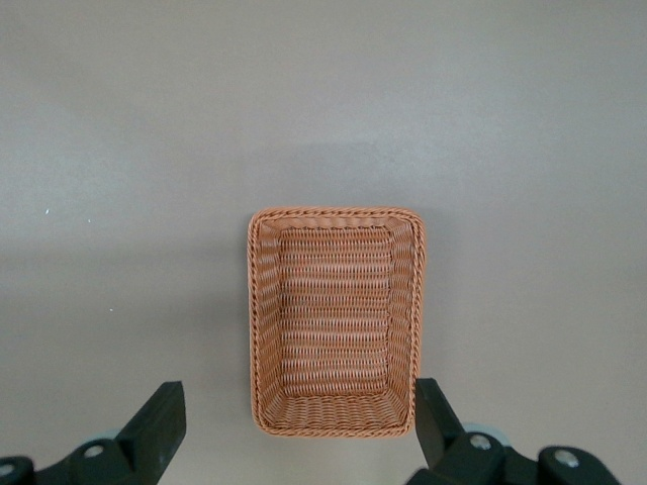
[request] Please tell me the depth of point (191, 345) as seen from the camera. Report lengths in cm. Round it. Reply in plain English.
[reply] From the lens, point (191, 345) is about 63cm away.
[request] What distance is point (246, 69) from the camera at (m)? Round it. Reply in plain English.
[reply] Point (246, 69) lies at roughly 0.57m from the camera.
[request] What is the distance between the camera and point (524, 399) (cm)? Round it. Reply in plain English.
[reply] Point (524, 399) sits 62cm from the camera.
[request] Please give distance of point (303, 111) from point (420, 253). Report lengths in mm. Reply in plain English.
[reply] From point (303, 111) to point (420, 253) it is 264mm.
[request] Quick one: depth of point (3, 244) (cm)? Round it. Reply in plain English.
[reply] The distance between the lens and point (3, 244) is 62cm.
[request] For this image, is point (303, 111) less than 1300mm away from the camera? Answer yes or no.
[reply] Yes
